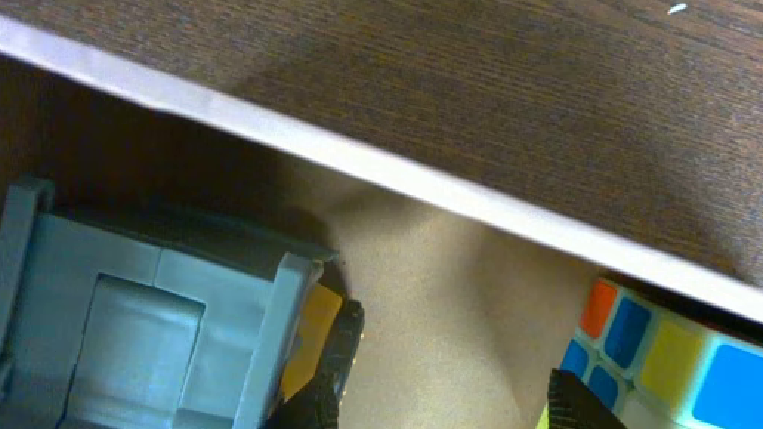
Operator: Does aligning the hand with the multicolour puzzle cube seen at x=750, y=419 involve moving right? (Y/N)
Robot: Y
